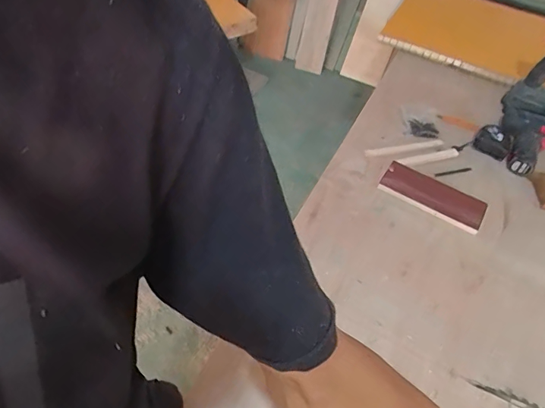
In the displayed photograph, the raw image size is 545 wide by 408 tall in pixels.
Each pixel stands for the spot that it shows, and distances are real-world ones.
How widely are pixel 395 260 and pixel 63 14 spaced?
65.7 centimetres

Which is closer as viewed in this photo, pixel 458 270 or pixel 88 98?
pixel 88 98

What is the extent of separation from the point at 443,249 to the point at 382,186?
0.550ft

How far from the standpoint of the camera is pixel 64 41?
164mm

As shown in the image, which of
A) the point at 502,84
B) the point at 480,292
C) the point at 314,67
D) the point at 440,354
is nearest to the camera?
the point at 440,354

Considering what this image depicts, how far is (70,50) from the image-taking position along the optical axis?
0.165 meters

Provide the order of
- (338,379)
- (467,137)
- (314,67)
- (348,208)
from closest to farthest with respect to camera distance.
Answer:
(338,379) < (348,208) < (467,137) < (314,67)

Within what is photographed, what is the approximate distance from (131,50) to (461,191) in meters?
0.793

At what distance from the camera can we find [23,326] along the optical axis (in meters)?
0.203

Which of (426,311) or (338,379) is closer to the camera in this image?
(338,379)

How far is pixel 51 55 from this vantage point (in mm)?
164

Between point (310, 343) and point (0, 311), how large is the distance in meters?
0.168

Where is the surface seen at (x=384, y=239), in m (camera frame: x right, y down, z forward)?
(0.201, 0.063, 0.759)

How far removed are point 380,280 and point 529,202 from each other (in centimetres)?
36.0

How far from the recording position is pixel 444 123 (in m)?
0.970

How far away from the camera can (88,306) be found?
0.201 metres

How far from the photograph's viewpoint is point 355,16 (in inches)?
99.79

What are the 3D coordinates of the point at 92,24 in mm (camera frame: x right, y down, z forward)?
(-70, -70, 165)

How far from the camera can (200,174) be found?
200 millimetres

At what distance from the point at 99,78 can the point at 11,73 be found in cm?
3.1

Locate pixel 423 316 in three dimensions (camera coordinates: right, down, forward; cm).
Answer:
(23.7, 17.6, 66.2)

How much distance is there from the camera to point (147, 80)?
0.581 ft
